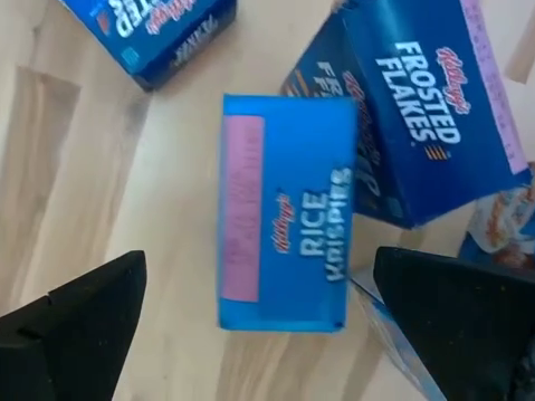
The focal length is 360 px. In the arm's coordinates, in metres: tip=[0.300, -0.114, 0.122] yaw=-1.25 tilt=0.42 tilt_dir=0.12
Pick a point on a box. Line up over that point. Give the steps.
Box: at (286, 178)
Going straight down, the gripper lands at: (259, 266)
Offset right in the image ≈ 0.005 m
Offset up in the image ≈ 0.026 m
Image right, in the arm's axes = (cos(yaw), sin(yaw)) = (cos(-1.25), sin(-1.25)) = (0.315, -0.949)
Image up, in the arm's axes = (-sin(yaw), cos(yaw)) = (0.949, 0.315)
Move = offset right × image right + offset up × image up = 0.005 × (0.315, -0.949) + 0.026 × (0.949, 0.315) = (0.026, 0.003) m
Goal = tip + move = (0.300, -0.114) + (0.026, 0.003) = (0.326, -0.111) m
Distance to move = √(0.026² + 0.003²) = 0.026 m
Already lined up (within 0.02 m)? 0.026 ≥ 0.02, so no
